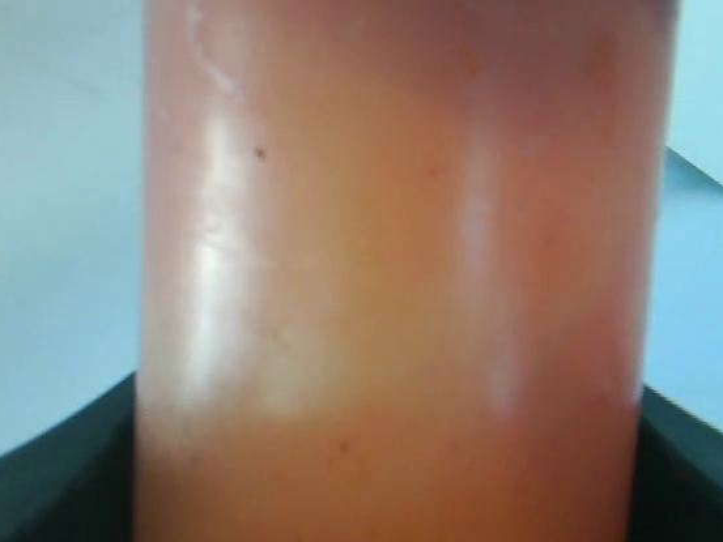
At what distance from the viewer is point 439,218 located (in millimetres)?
70

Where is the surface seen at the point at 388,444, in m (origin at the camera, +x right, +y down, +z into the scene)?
(0.003, 0.020, 0.074)

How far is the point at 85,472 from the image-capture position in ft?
0.259

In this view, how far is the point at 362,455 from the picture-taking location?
0.074 metres

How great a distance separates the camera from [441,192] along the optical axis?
70mm

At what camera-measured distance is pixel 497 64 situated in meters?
0.069

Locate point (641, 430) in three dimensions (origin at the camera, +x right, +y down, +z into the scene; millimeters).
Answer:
(39, 22, 90)

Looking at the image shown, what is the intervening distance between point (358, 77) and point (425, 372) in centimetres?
3.3

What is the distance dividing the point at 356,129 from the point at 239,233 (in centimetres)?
1.8

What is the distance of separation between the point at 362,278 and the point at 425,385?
1.4 centimetres

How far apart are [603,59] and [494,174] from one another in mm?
19

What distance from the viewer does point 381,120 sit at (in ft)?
0.225

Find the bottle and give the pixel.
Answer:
(398, 286)

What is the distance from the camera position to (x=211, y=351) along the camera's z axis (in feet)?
0.252

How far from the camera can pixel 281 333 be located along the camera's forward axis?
0.073 m
